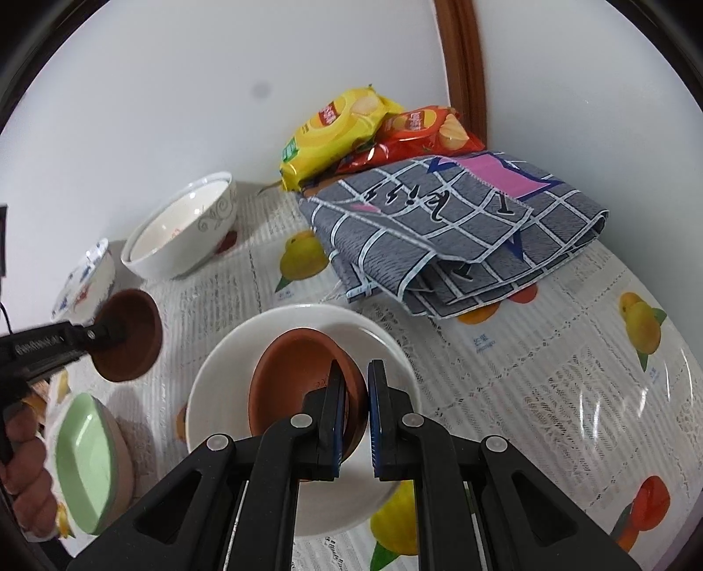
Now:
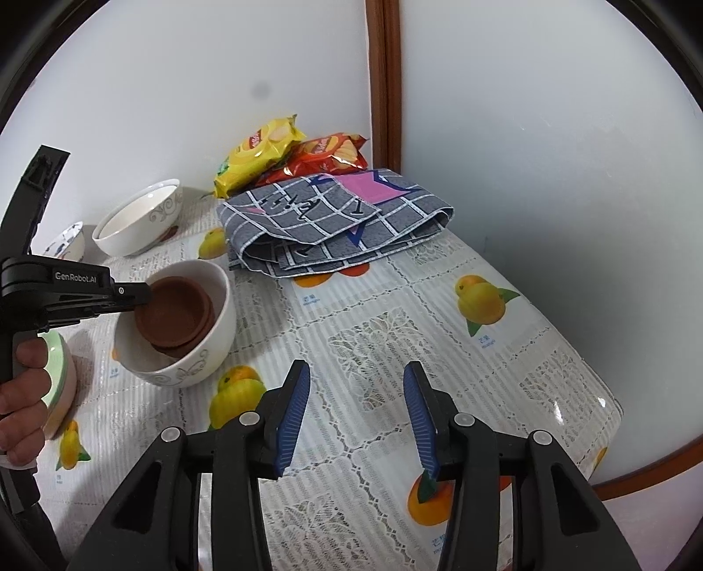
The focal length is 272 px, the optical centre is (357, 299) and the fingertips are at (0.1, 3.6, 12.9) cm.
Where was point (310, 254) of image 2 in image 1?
[475, 276]
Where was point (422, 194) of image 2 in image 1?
[568, 189]
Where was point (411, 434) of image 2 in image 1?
[611, 498]
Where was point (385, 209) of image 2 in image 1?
[535, 207]
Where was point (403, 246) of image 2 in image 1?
[565, 259]
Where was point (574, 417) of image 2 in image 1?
out of view
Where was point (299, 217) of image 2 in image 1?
[433, 217]
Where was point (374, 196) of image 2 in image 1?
[512, 189]
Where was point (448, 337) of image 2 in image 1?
[629, 375]
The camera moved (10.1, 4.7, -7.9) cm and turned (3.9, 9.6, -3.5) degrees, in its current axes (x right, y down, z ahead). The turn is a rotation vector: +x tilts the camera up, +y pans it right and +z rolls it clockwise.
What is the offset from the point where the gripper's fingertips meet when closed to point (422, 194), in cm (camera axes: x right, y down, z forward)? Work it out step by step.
Match in image 1: (568, 189)
Lens distortion: too large to triangulate
Depth by eye ≈ 31.3 cm
Right of the camera ≈ 8.1 cm
Down from the camera ≈ -13.1 cm
From the fingertips = (right, down, depth) − fingertips = (8.1, -13.1, 31.3) − (0.1, 3.6, 12.9) = (8.0, -16.7, 18.4) cm
Would the fingertips close on that exact spot? no
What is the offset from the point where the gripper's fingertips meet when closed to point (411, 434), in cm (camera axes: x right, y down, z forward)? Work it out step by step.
Match in image 1: (611, 498)
Lens distortion: too large to triangulate
Depth by eye ≈ 17.2 cm
Right of the camera ≈ 3.9 cm
Down from the camera ≈ 9.5 cm
From the fingertips = (right, down, depth) − fingertips = (3.9, 9.5, 17.2) − (0.1, 3.6, 12.9) = (3.8, 5.9, 4.3) cm
Would the fingertips close on that exact spot? no
